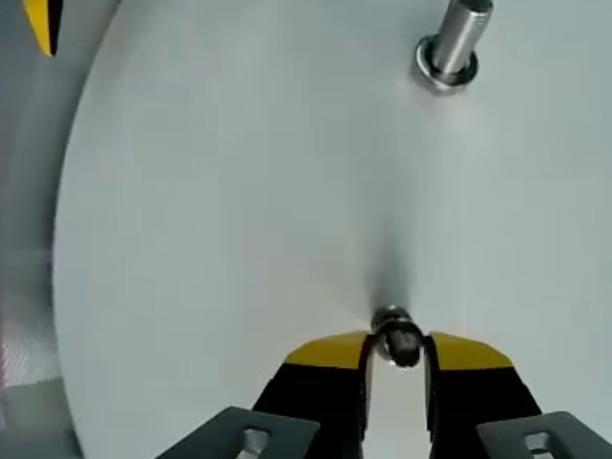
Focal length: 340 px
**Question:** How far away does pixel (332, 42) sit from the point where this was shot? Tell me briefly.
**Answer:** Pixel (332, 42) has a depth from the camera of 7.1 inches.

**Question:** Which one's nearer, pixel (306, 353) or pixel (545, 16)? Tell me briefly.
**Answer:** Checking pixel (306, 353) against pixel (545, 16), the one with less depth is pixel (306, 353).

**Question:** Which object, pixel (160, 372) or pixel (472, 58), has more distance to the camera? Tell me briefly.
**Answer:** Of pixel (160, 372) and pixel (472, 58), the camera is farther from pixel (160, 372).

